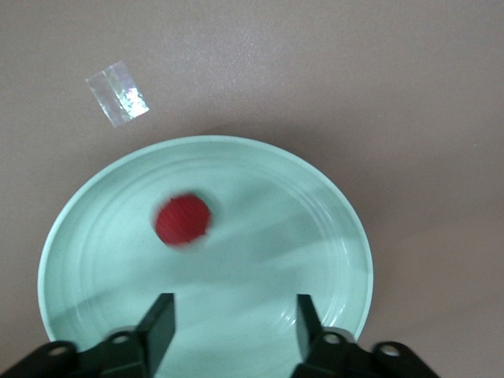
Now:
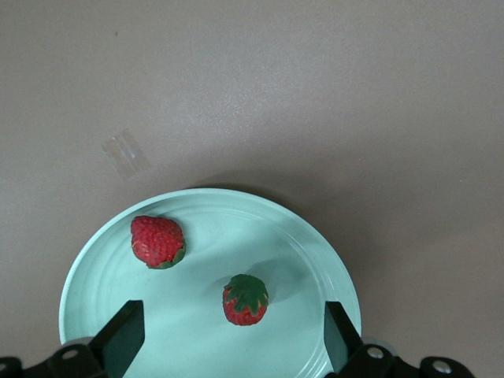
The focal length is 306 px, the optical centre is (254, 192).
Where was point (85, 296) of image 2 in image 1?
[68, 258]
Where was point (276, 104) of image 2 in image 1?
[298, 46]
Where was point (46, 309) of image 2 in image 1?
[15, 275]
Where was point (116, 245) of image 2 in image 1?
[107, 201]
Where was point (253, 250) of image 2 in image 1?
[262, 210]
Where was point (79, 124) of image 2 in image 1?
[59, 51]
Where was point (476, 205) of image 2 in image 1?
[486, 171]
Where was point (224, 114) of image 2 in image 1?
[238, 53]
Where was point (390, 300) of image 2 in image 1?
[394, 264]
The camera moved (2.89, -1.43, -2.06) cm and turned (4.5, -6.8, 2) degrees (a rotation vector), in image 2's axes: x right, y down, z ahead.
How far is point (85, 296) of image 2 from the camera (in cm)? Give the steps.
In image 1: (68, 258)
Lens distortion: small
Corrected for the turn = (68, 258) rotated by (-4.5, 6.8, -2) degrees = (114, 284)
Shift in x = 114 - 85 = 29 px
Pixels from centre = 114 - 254 = -140 px
Depth = (focal length * move right - pixels from centre * move ahead) / shift = (306 * 2.89 - (-140) * (-2.06)) / 29 = (884.34 - 288.4) / 29 = 595.94 / 29 = 20.5 cm
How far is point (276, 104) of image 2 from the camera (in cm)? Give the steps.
In image 1: (298, 46)
Lens distortion: small
Corrected for the turn = (298, 46) rotated by (-4.5, 6.8, -2) degrees = (329, 70)
Shift in x = 329 - 276 = 53 px
Pixels from centre = 329 - 254 = 75 px
Depth = (focal length * move right - pixels from centre * move ahead) / shift = (306 * 2.89 - 75 * (-2.06)) / 53 = (884.34 - (-154.5)) / 53 = 1038.84 / 53 = 19.6 cm
